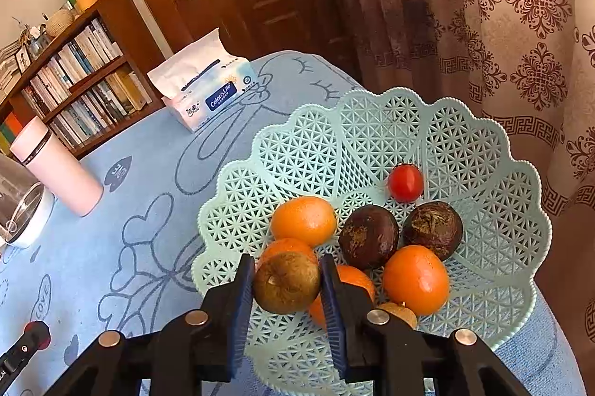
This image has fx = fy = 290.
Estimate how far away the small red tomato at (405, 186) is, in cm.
20.3
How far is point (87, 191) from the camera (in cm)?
36.1
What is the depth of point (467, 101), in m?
0.736
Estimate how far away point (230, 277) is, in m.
0.173
